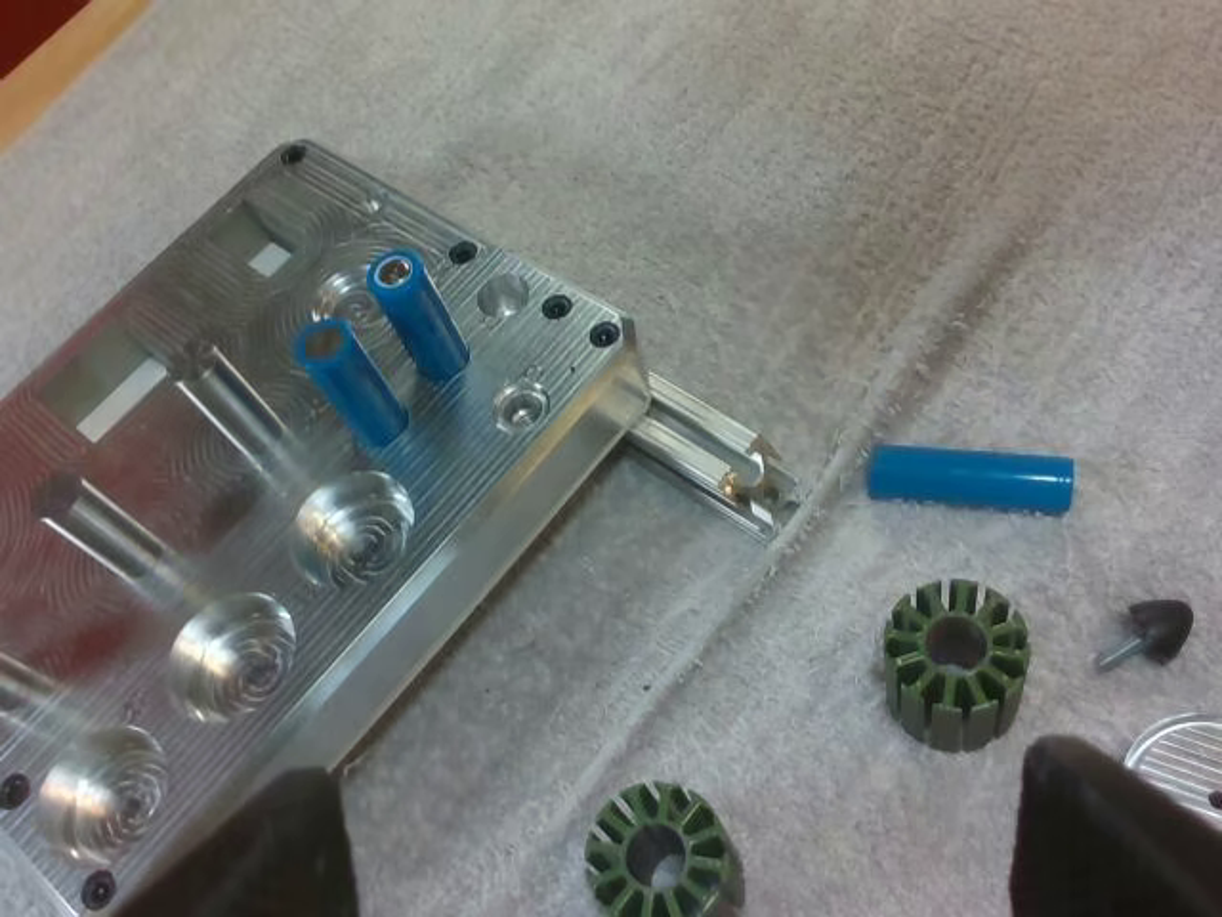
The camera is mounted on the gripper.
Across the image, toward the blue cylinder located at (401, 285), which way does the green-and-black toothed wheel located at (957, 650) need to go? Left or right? Left.
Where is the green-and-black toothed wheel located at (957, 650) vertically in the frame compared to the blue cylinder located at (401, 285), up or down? Down.
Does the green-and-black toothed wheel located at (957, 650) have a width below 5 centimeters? Yep.
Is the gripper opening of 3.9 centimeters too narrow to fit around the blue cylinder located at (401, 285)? Nope.
